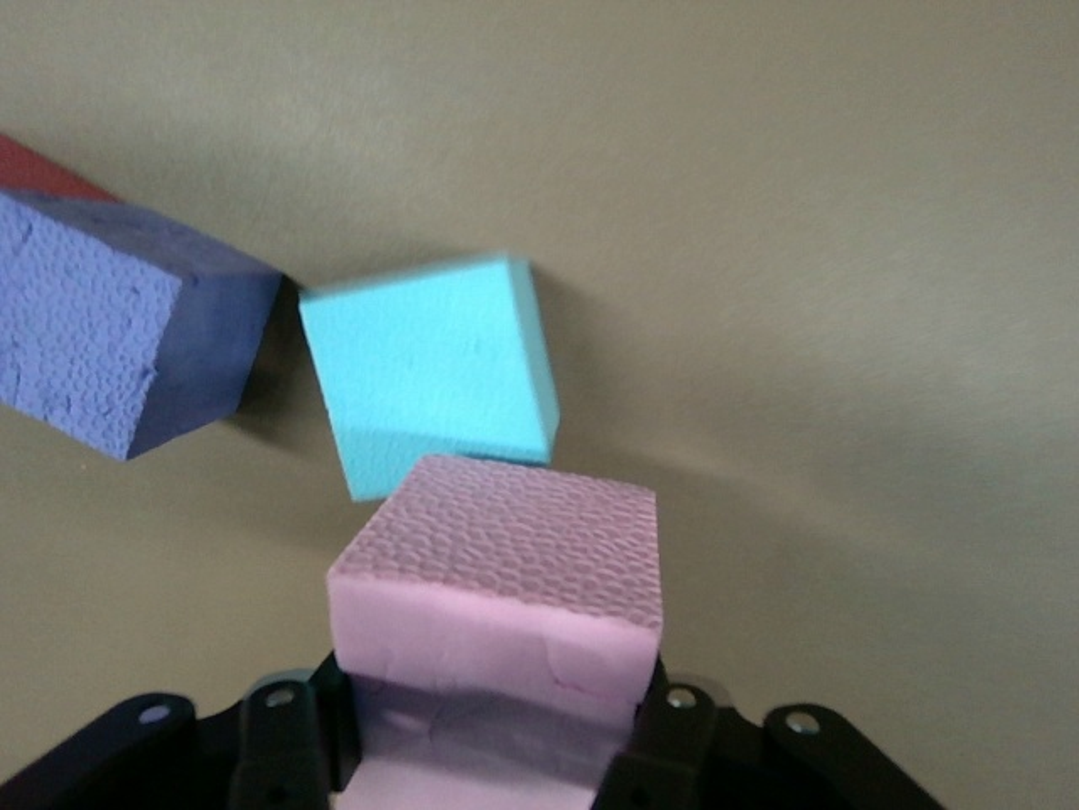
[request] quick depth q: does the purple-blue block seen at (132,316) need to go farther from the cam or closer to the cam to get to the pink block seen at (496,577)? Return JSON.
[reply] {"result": "closer"}
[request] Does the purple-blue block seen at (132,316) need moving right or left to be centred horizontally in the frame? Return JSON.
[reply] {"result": "right"}
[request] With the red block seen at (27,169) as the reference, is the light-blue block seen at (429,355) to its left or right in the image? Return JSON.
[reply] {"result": "right"}
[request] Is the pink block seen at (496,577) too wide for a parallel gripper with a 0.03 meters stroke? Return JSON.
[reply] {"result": true}
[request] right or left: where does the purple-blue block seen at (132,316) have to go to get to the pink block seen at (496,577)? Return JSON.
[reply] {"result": "right"}
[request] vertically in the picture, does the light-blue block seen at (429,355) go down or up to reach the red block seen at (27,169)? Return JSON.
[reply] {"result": "up"}
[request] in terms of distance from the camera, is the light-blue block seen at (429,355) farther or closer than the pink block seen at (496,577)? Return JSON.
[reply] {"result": "farther"}
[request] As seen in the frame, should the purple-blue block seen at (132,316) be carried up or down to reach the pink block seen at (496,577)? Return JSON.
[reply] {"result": "down"}
